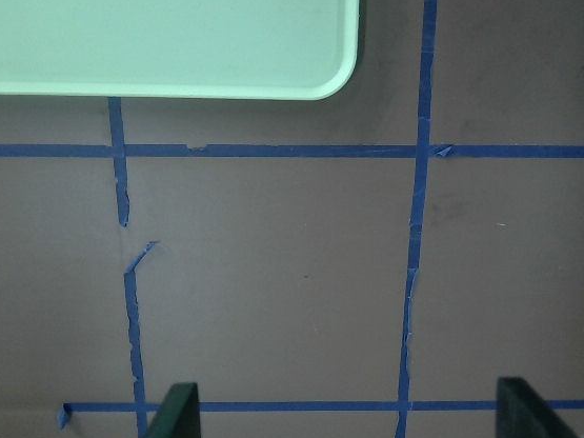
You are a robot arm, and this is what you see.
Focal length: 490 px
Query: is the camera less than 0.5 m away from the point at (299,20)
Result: yep
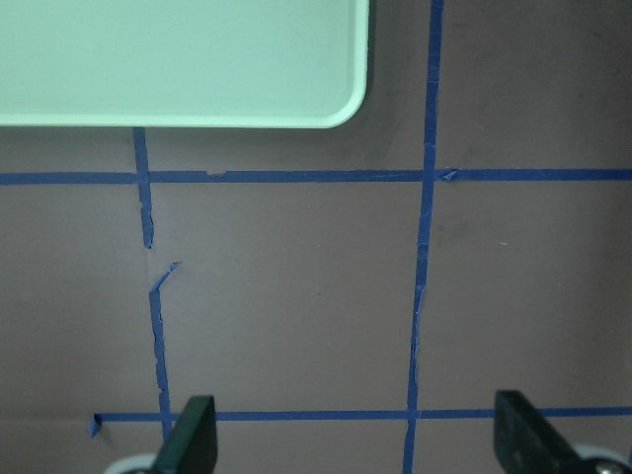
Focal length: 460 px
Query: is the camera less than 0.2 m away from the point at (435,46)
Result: nope
